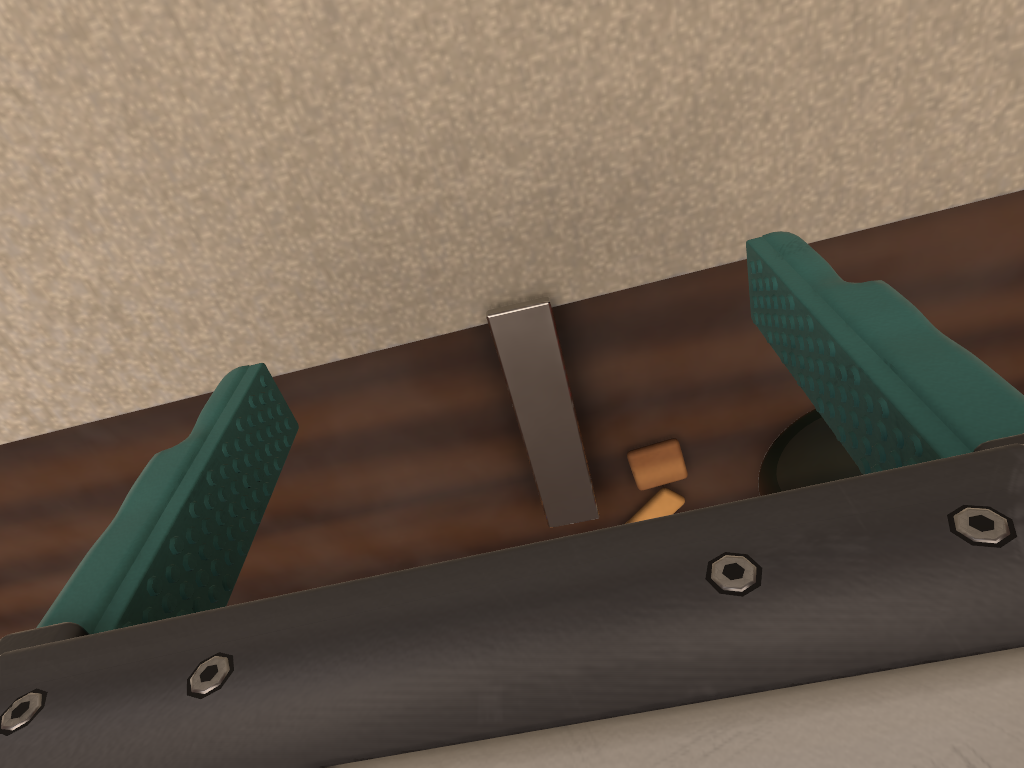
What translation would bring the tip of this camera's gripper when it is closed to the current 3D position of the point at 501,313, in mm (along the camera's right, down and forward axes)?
(-2, -11, 47)

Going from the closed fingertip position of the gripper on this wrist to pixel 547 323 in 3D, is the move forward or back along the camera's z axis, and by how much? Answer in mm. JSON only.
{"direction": "forward", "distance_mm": 49}

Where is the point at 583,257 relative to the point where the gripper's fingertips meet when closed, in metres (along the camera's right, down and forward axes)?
(0.023, -0.027, 0.042)

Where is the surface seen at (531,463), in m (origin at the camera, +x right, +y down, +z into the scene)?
(0.007, 0.028, 0.233)

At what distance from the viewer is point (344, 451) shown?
0.246m

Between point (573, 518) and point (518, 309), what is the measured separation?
91 mm

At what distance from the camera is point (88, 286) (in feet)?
0.639

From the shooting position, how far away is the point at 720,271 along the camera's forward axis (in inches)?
8.27

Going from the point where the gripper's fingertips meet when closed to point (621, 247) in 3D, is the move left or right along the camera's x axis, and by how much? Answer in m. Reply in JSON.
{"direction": "right", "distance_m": 0.034}

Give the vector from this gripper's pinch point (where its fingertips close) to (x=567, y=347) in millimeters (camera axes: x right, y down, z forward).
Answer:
(20, -2, 71)

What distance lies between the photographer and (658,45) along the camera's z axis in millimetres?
164

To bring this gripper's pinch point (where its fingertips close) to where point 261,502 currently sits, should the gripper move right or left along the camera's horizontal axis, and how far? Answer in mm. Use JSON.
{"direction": "left", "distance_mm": 51}

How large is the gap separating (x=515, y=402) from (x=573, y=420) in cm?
2.1

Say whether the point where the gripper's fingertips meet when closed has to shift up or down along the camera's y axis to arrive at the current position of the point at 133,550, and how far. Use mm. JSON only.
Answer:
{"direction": "down", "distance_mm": 37}

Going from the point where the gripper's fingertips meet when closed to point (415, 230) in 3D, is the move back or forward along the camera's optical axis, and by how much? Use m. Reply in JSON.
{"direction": "forward", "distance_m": 0.036}

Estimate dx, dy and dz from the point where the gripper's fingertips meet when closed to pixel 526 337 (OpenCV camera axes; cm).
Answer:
(0.6, -0.4, 5.2)

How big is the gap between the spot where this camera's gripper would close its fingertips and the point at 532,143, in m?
0.060

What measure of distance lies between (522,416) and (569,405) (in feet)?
0.053

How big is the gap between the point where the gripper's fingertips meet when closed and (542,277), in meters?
0.051

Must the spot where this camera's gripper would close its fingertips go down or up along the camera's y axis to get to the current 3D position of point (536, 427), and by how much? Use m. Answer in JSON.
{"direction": "down", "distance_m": 0.025}
